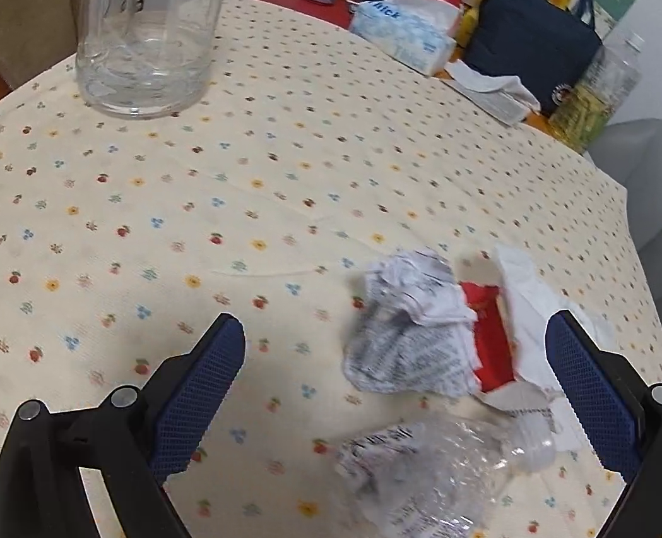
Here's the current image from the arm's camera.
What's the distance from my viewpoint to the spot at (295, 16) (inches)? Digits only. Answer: 18.2
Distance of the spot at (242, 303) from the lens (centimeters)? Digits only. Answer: 20.3
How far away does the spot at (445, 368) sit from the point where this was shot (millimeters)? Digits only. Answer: 185
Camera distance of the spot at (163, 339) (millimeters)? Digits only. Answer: 177
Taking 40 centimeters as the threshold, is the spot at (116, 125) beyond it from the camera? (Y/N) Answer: N
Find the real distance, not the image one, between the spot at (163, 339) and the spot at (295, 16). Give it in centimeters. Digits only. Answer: 48.0
